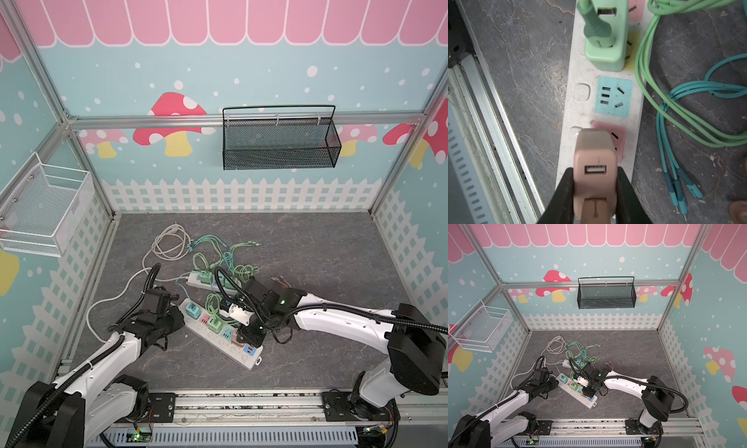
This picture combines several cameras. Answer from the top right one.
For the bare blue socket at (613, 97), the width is 1.3 in.
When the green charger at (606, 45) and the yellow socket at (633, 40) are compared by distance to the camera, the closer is the green charger.
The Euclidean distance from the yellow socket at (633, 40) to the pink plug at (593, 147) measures 3.8 in.
